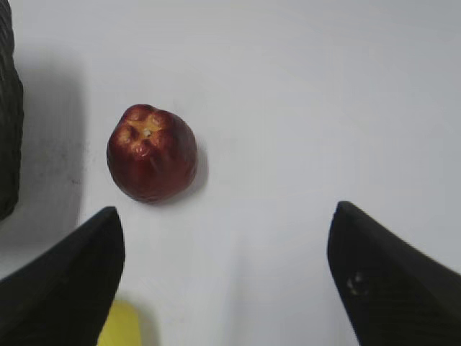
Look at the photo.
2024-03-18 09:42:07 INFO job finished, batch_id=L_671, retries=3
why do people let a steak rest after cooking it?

resting helps the meat hold on to its juices when it's cut.

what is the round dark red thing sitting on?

it's sitting on a plain white surface.

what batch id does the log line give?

L_671

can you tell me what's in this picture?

a shiny dark red apple-like fruit sits on a white surface, with a bit of something yellow and a dark object at the edges and two dark gripper fingers at the bottom.

does the gripper need to shift right to line up with the apple at (152,152)
Reply YES or NO.

NO

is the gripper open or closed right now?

the gripper is open, with a wide gap between its fingers.

